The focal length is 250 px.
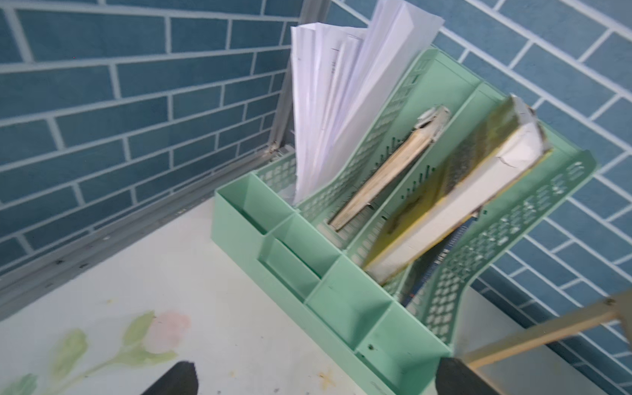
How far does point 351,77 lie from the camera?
28.1 centimetres

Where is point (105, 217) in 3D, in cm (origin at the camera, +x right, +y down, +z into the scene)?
(-29.7, 2.7, 35.7)

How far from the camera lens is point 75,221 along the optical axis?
32.5cm

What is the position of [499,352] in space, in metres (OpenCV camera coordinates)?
(0.236, 0.187, 0.311)

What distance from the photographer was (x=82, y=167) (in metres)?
0.299

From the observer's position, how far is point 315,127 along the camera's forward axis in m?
0.309

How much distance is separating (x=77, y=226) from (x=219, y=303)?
213 mm

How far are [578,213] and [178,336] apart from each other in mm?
585

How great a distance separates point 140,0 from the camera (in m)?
0.261

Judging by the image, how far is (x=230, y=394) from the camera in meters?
0.252

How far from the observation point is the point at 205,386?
0.249 meters

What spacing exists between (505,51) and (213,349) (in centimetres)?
52.4

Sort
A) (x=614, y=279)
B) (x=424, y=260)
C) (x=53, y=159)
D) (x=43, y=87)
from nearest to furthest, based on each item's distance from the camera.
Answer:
1. (x=43, y=87)
2. (x=53, y=159)
3. (x=424, y=260)
4. (x=614, y=279)

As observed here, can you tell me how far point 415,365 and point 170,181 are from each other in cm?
44.9

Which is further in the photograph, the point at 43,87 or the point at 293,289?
the point at 293,289

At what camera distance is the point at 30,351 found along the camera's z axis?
0.726 ft

